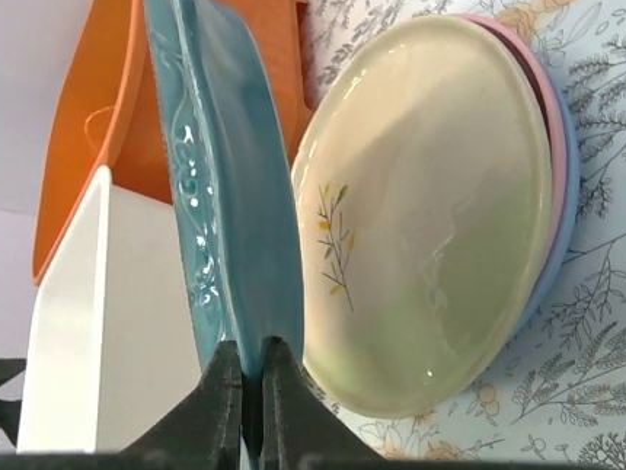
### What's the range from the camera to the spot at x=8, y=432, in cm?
Its depth is about 64.8 cm.

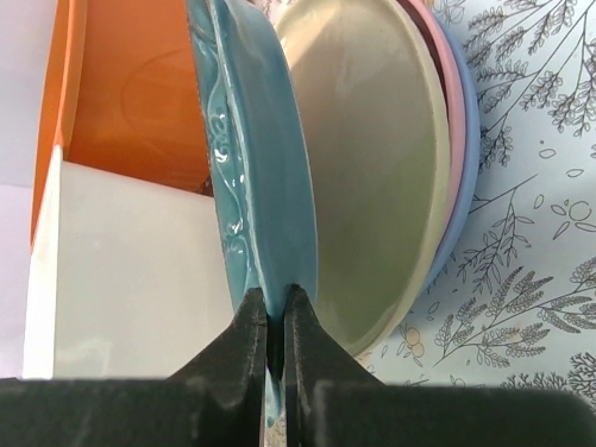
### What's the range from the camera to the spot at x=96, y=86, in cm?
Its depth is about 34.5 cm.

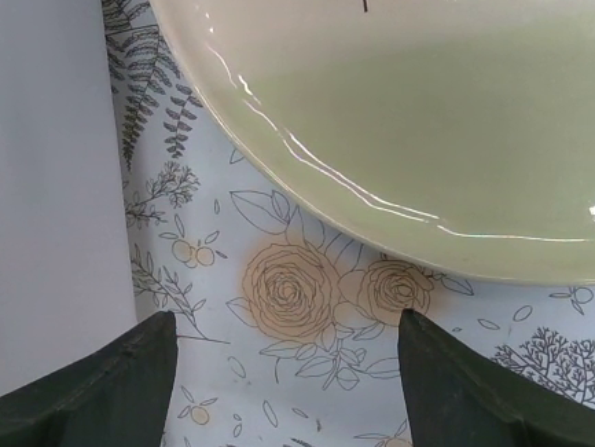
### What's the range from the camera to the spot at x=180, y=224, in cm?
Its depth is about 22.0 cm.

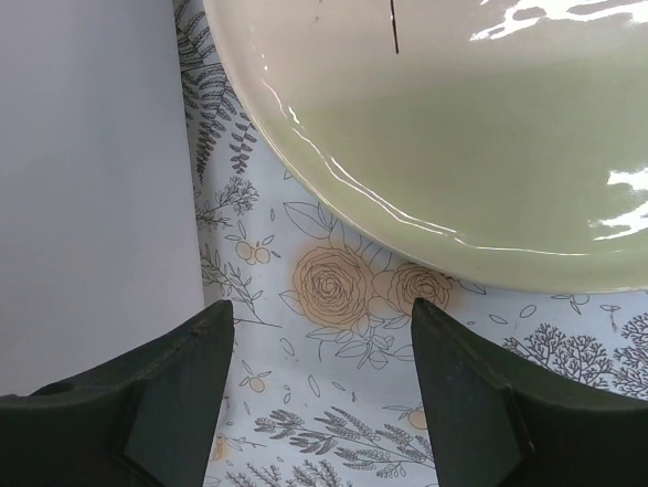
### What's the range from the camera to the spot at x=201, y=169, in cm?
Its depth is about 21.3 cm.

